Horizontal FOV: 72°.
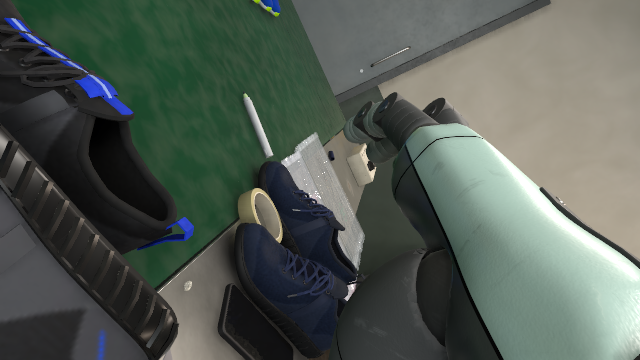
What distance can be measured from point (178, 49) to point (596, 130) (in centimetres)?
310.6

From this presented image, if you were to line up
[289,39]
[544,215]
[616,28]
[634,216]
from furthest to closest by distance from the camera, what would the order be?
[634,216] > [616,28] > [289,39] > [544,215]

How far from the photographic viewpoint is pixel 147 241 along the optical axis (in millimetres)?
324

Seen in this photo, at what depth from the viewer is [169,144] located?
55.4cm

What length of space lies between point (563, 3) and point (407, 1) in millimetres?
998

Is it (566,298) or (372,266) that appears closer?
(566,298)

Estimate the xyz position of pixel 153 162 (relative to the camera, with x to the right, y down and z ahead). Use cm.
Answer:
(-19.3, -2.0, 50.7)

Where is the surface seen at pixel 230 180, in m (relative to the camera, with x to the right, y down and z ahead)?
(-0.138, 0.001, 0.673)

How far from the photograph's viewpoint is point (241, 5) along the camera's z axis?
3.735 feet

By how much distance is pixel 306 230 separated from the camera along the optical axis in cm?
73.5

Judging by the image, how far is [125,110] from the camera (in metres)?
0.31

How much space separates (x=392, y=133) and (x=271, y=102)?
90.6cm

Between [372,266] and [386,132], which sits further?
[372,266]

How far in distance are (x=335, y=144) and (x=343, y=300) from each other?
0.93 metres

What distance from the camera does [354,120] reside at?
21.3 centimetres

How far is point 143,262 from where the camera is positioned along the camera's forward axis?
1.398 ft

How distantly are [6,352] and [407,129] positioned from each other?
226mm

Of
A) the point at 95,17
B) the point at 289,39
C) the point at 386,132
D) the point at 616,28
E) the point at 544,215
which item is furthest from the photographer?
the point at 616,28

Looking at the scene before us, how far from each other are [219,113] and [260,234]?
0.26m

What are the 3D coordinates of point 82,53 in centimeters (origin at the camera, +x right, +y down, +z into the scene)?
(-25.3, -13.5, 46.6)

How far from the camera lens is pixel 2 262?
0.727ft

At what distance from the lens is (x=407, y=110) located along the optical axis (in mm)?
162

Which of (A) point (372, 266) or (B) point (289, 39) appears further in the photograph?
(A) point (372, 266)
